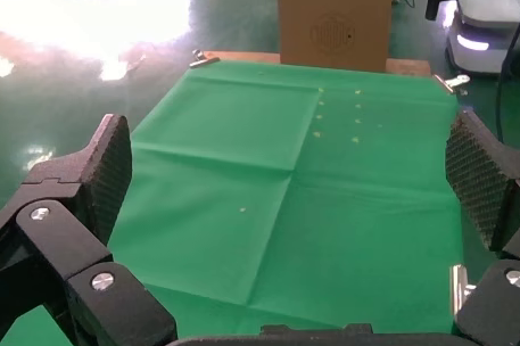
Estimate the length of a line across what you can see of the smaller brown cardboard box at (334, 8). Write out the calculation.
Actual size ≈ 39.7 cm
Edges: (277, 5), (391, 12)
Size in the image = √((391 − 277)² + (12 − 5)²) = 114 px
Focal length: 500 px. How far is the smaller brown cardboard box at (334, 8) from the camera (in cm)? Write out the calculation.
Depth = focal length × actual size ÷ size in the image = 500 × 39.7 ÷ 114 = 174.1 cm
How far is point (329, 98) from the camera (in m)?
1.026
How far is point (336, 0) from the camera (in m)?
1.719
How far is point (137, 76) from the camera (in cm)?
246.0
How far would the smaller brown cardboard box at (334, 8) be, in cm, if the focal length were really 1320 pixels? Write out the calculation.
Depth = focal length × actual size ÷ size in the image = 1320 × 39.7 ÷ 114 = 459.7 cm
